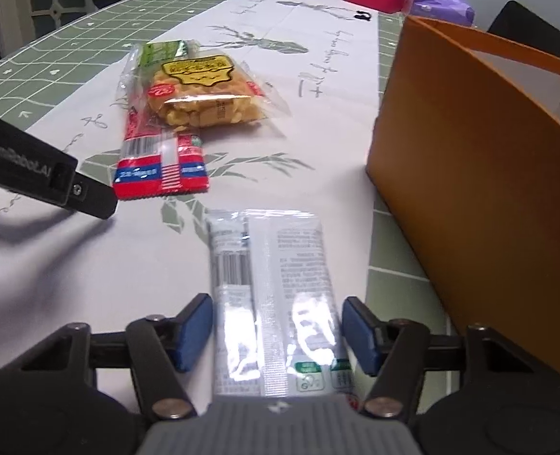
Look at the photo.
Input: What's the camera's distance to the spot at pixel column 201, row 117?
1: 11 cm
2: 24 cm
Output: 2
Input: The spot at pixel column 99, row 45 from the spot at pixel column 438, row 235, distance?
1: 17 cm
2: 47 cm
3: 77 cm
4: 29 cm
Output: 2
Input: How much distance separates the camera from the spot at pixel column 447, row 254?
1: 17 cm
2: 35 cm
3: 71 cm
Output: 1
